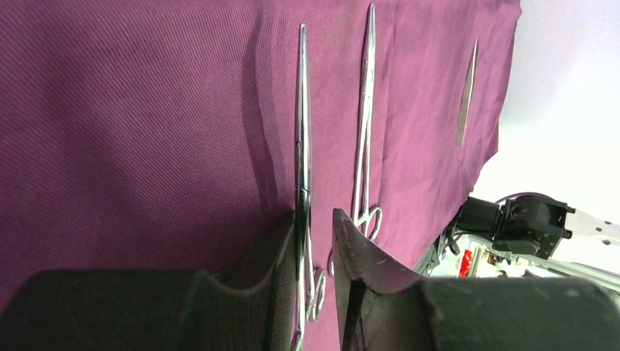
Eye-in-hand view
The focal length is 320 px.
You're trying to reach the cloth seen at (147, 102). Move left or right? left
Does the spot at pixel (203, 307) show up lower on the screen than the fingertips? yes
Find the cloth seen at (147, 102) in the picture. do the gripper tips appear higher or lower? lower
